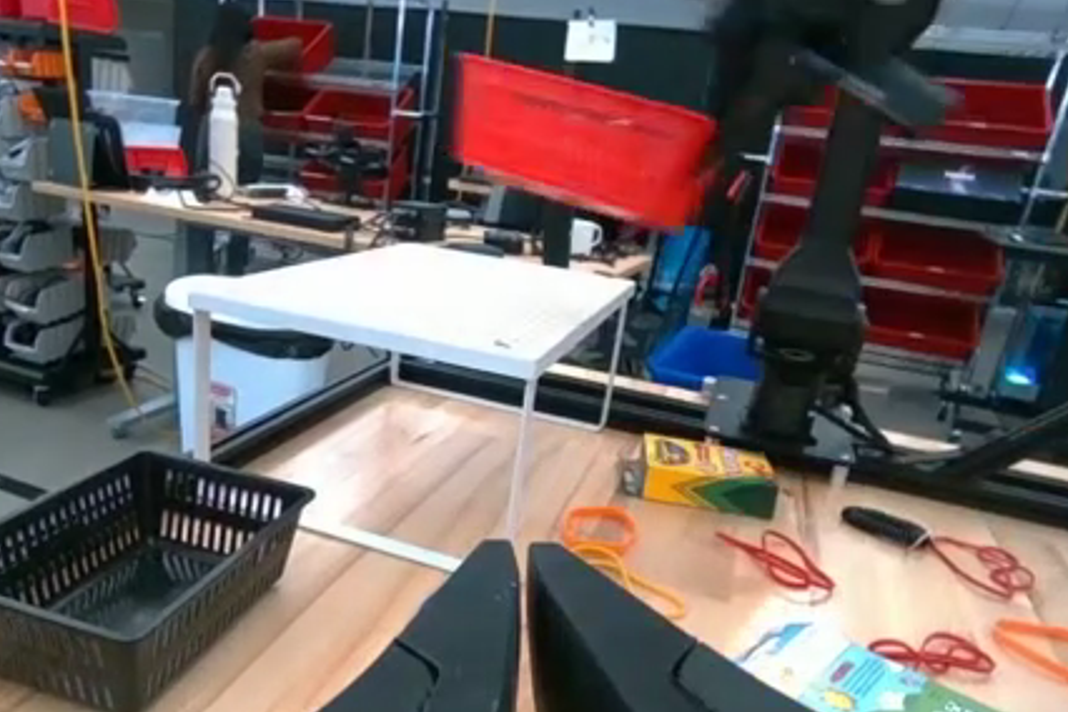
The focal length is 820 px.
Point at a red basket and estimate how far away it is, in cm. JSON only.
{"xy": [590, 146], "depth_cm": 46.6}
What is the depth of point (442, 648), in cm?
7.4
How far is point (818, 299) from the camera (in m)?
0.65
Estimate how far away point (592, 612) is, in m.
0.08
